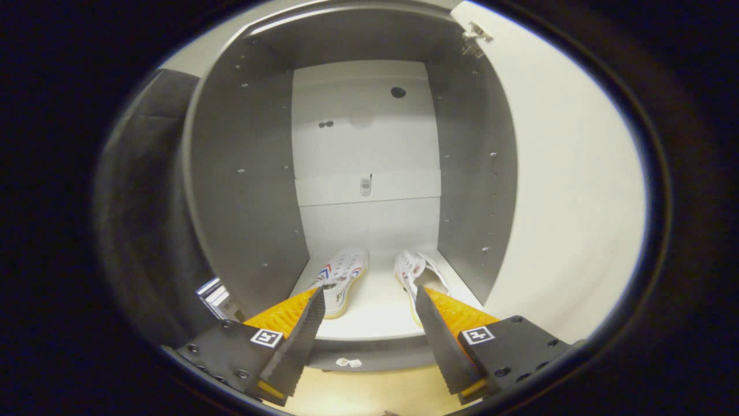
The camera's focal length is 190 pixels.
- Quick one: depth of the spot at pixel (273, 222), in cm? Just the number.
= 30.9
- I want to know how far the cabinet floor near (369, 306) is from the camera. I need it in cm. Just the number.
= 29.1
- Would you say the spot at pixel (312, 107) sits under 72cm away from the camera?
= Yep.
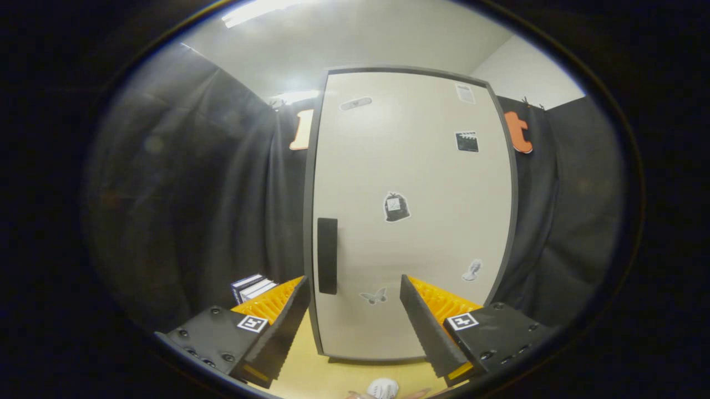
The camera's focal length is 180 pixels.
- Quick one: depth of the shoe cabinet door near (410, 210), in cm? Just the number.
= 27.1
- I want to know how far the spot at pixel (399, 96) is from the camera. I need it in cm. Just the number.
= 25.8
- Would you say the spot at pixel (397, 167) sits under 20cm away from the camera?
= Nope.
